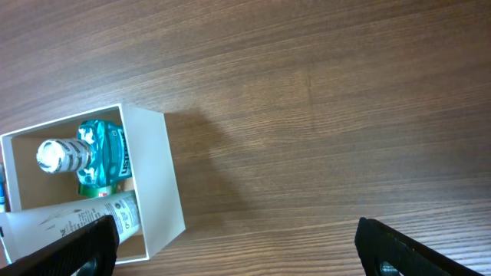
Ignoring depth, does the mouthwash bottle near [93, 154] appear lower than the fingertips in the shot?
No.

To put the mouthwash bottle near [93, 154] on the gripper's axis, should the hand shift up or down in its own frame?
Down.

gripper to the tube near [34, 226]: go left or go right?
Left.

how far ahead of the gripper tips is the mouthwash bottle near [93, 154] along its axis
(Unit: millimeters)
152 millimetres.

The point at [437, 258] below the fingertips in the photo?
Yes.

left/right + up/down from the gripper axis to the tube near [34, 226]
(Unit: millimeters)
Left 174 millimetres, down 82 millimetres.

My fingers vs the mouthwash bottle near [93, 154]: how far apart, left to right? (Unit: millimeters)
Left 156 millimetres.

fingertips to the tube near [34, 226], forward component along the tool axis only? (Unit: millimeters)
83 millimetres.

